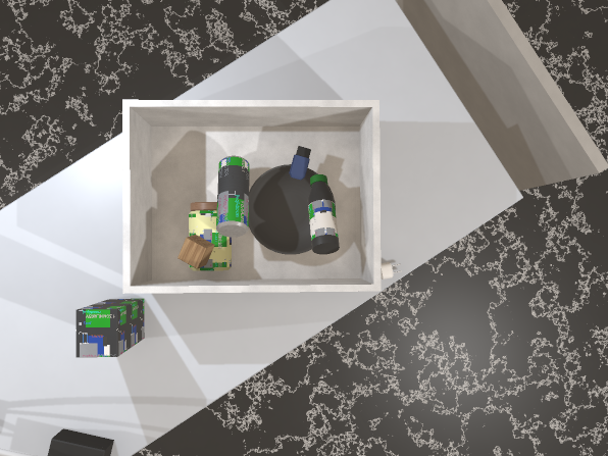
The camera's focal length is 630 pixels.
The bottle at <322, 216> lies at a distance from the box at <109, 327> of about 37.7 centimeters.
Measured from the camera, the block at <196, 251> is 103.2 centimeters away.
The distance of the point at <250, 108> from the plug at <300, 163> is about 14.4 centimeters.
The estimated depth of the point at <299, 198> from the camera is 115.3 centimeters.
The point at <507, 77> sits 111.0 centimeters from the camera.
